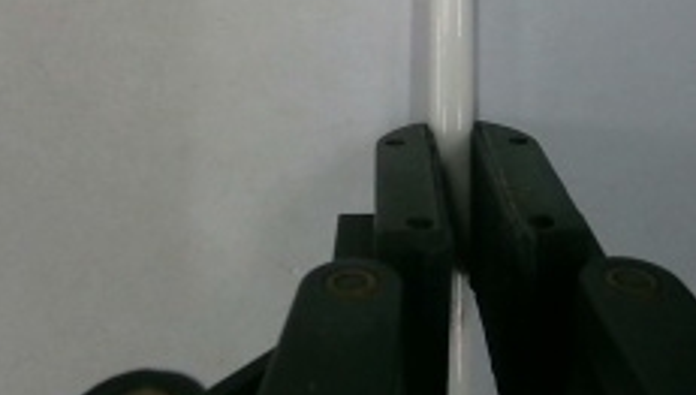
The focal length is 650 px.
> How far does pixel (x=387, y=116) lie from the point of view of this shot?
approx. 0.106 m
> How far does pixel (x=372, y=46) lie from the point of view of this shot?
approx. 0.104 m
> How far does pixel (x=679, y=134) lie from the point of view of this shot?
approx. 0.105 m
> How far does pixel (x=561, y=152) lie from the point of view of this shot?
approx. 0.107 m
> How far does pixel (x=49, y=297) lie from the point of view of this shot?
approx. 0.117 m
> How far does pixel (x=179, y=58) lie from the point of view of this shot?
approx. 0.107 m
